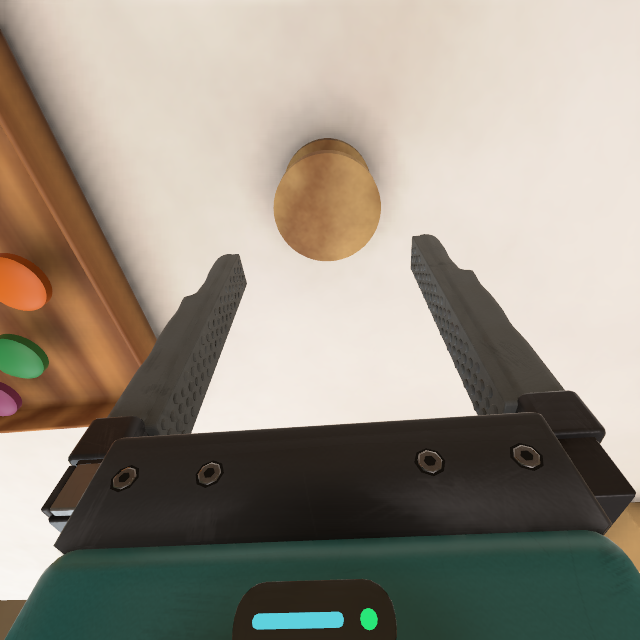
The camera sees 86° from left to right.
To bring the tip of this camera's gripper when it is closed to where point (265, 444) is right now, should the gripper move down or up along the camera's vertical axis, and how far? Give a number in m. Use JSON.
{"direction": "down", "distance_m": 0.051}

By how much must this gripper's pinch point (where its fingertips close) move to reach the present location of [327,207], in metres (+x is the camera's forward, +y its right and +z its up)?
(0.010, 0.001, 0.029)

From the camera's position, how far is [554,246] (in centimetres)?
24.5

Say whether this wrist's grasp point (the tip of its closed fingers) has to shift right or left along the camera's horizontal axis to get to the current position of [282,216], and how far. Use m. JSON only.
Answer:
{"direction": "left", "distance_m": 0.022}

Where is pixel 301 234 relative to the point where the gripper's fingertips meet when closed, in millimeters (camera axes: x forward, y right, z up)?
(19, -13, 17)

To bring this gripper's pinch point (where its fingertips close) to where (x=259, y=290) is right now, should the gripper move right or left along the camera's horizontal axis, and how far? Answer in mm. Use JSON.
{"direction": "left", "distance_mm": 50}

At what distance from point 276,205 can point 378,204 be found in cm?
5.3

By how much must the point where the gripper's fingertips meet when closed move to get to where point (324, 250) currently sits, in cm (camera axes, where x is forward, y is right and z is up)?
(2.4, 0.0, 1.0)

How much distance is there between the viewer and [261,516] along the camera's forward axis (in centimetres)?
5.2

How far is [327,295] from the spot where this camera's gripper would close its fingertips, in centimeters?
10.6

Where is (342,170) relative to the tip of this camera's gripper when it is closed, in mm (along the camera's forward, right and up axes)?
(0, 8, 44)

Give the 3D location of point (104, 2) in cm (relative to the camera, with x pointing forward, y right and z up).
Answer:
(17.5, -11.0, 16.2)

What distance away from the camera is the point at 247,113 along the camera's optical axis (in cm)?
20.2

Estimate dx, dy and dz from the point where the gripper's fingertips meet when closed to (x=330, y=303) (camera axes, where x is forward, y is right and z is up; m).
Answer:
(0.110, 0.006, -0.015)

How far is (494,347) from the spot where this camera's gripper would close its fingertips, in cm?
9.4

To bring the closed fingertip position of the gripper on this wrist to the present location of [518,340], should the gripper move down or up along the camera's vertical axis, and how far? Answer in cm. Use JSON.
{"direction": "down", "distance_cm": 3.4}

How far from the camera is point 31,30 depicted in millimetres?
182

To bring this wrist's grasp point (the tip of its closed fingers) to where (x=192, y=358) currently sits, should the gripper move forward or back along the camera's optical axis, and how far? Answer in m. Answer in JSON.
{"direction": "back", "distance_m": 0.061}

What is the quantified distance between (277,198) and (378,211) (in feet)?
0.172

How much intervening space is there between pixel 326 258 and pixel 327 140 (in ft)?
0.235
